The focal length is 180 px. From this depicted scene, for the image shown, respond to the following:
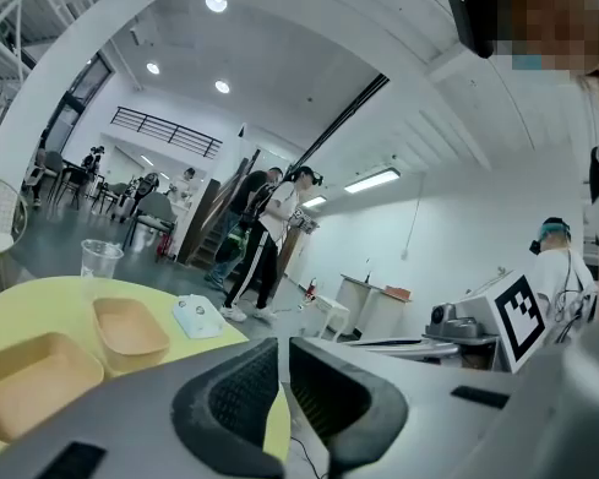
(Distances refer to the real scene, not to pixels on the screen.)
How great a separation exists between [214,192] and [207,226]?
0.861m

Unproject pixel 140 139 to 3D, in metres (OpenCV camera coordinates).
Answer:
(-5.474, -3.661, 4.729)

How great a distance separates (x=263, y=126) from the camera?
6.581m

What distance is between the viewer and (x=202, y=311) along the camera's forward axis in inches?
14.70

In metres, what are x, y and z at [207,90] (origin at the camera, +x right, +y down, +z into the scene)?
(-3.087, -5.353, 5.081)

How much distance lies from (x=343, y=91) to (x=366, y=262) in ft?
15.375

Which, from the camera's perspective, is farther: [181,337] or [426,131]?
[426,131]

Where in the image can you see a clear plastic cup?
[99,257]

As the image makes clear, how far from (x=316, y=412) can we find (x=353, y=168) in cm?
351.4

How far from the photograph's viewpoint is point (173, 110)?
5.137m

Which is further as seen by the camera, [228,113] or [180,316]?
[228,113]

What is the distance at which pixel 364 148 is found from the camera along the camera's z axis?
252.1 cm

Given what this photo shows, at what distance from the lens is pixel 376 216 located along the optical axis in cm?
316.1

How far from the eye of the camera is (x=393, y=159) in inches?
99.84

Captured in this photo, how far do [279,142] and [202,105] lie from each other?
3.280 metres

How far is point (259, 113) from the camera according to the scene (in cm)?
598.5

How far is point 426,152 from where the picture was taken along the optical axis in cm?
208.0

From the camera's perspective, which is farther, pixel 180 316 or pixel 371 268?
pixel 371 268
